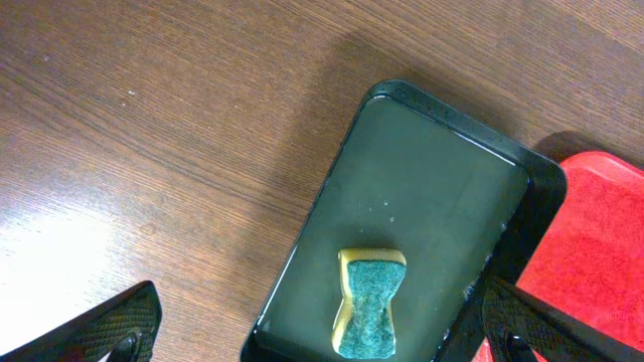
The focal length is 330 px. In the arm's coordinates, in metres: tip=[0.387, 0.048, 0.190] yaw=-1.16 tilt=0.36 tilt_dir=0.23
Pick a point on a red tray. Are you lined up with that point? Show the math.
Red tray: at (582, 275)
Where the gripper would land: (306, 195)
Error right in the picture ≈ 0.273 m
Error up in the picture ≈ -0.079 m
Picture right, in the arm's axes = (cos(yaw), sin(yaw)) = (cos(-1.16), sin(-1.16)) = (0.399, -0.917)
Picture up, in the arm's axes = (-sin(yaw), cos(yaw)) = (0.917, 0.399)
Move = error right × picture right + error up × picture up = 0.273 × (0.399, -0.917) + (-0.079) × (0.917, 0.399) = (0.036, -0.282) m
Goal = tip + move = (0.387, 0.048) + (0.036, -0.282) = (0.423, -0.234) m
Length of the move = √(0.036² + (-0.282)²) = 0.284 m
Lined up (within 0.02 m)? 0.284 ≥ 0.02, so no
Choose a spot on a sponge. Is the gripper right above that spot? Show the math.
Sponge: at (372, 266)
Where the gripper would land: (306, 195)
Error right in the picture ≈ 0.054 m
Error up in the picture ≈ -0.055 m
Picture right, in the arm's axes = (cos(yaw), sin(yaw)) = (cos(-1.16), sin(-1.16)) = (0.399, -0.917)
Picture up, in the arm's axes = (-sin(yaw), cos(yaw)) = (0.917, 0.399)
Move = error right × picture right + error up × picture up = 0.054 × (0.399, -0.917) + (-0.055) × (0.917, 0.399) = (-0.029, -0.071) m
Goal = tip + move = (0.387, 0.048) + (-0.029, -0.071) = (0.358, -0.023) m
Length of the move = √((-0.029)² + (-0.071)²) = 0.077 m
Lined up (within 0.02 m)? 0.077 ≥ 0.02, so no
